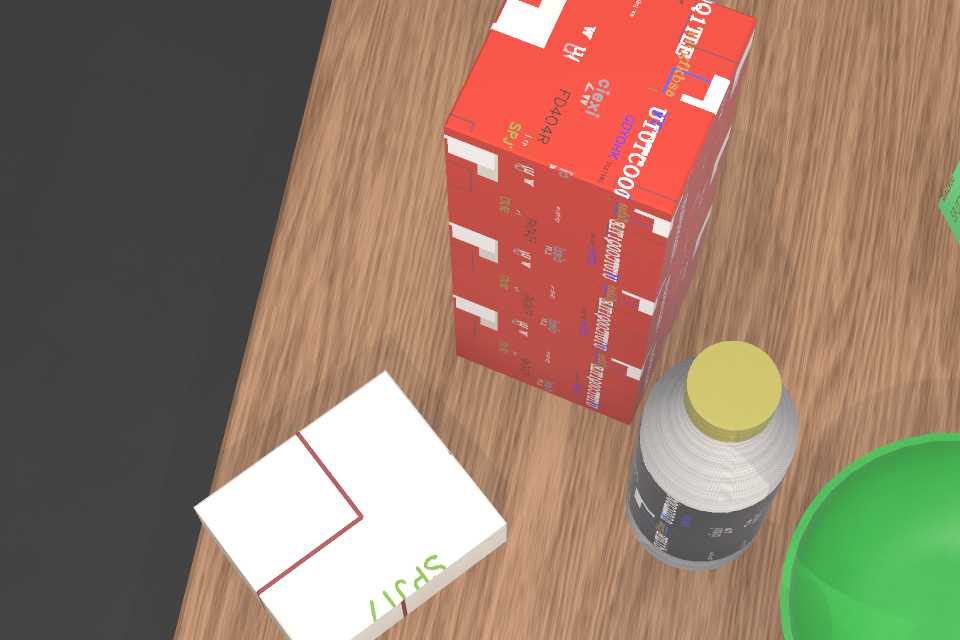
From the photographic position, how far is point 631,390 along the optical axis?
764 millimetres

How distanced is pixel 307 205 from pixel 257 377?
75 mm

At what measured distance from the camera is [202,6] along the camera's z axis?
1580 millimetres

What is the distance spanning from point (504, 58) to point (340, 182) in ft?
0.73

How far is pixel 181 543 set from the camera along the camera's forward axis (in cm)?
143.5

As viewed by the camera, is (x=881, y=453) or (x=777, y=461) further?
(x=881, y=453)

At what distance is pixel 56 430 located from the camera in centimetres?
146.4

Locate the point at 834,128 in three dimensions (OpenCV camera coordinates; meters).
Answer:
(0.144, -0.078, 0.846)

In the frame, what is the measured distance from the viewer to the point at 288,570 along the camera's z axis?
2.479 ft

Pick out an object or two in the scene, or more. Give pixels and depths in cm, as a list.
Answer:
- bottle (710, 456): 67.6 cm

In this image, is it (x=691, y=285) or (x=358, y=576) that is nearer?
(x=358, y=576)

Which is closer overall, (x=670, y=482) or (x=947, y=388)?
(x=670, y=482)

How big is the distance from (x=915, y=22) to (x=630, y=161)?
29.3 cm

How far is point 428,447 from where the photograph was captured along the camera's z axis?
77.1 centimetres

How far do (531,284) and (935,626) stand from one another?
0.21 meters

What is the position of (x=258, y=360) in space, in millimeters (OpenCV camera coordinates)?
(-86, 16, 813)

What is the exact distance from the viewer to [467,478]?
0.77 meters

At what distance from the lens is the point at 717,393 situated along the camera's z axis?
2.160 ft
